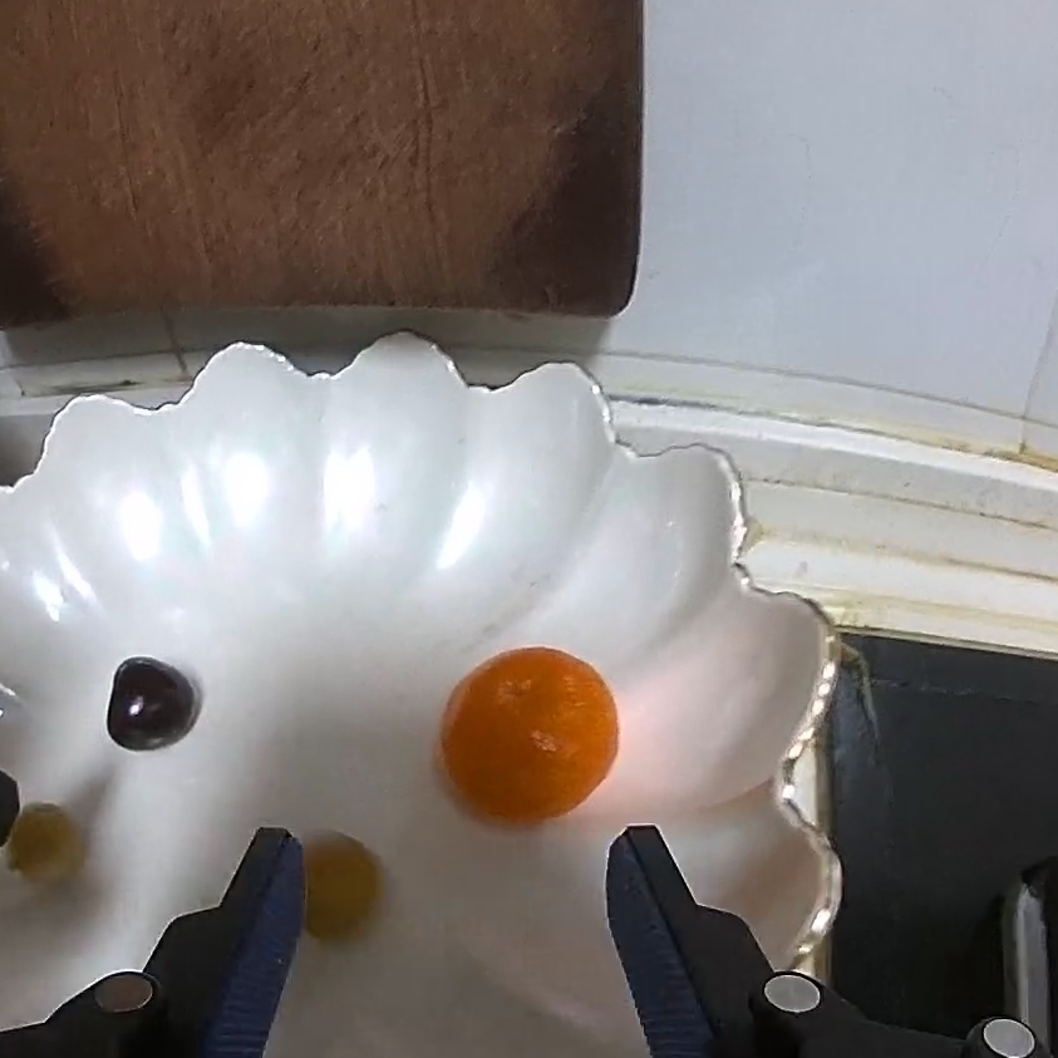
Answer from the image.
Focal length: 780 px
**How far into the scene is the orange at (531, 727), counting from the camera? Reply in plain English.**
185 mm.

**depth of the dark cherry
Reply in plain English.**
216 mm from the camera.

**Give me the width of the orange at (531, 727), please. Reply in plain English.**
Somewhere near 45 mm.

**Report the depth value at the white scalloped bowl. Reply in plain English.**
Roughly 274 mm from the viewpoint.

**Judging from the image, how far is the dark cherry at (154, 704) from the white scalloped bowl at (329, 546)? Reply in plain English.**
Estimated: 89 mm.

